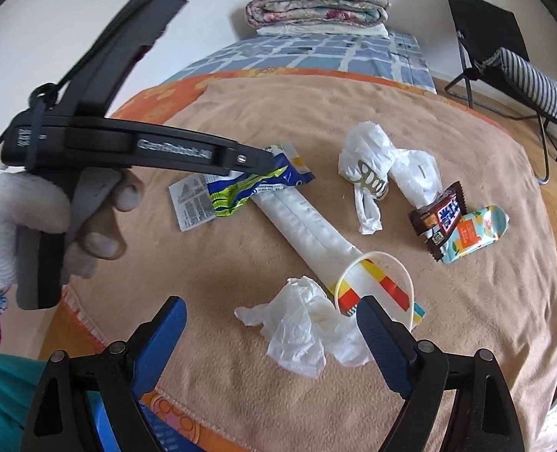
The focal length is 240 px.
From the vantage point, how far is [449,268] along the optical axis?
0.535 feet

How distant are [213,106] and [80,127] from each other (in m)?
0.355

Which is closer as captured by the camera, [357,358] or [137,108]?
[357,358]

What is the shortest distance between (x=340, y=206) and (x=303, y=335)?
12.7 centimetres

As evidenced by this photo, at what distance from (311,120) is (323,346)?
10.91 inches

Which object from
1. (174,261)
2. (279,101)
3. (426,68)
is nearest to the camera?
(174,261)

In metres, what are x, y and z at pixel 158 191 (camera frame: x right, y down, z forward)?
(-0.151, -0.044, 0.269)

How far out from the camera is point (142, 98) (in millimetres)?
624

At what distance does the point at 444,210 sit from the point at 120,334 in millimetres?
317

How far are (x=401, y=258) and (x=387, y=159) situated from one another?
80mm

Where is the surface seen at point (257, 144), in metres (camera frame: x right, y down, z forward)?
(-0.025, -0.102, 0.282)

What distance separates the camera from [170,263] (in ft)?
0.680

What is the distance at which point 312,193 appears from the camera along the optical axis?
8.93 inches

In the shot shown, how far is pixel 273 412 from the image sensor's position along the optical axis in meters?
0.128

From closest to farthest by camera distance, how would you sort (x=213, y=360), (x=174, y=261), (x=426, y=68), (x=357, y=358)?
(x=357, y=358) → (x=213, y=360) → (x=174, y=261) → (x=426, y=68)

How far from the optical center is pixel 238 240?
209 millimetres

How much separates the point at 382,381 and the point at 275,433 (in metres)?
0.084

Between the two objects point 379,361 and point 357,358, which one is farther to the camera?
point 357,358

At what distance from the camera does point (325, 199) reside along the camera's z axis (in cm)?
22.0

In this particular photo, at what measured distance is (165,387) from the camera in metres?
0.147

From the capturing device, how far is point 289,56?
630 mm

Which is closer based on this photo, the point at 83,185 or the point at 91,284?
the point at 83,185

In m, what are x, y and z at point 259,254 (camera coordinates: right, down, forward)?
(-0.016, 0.024, 0.198)
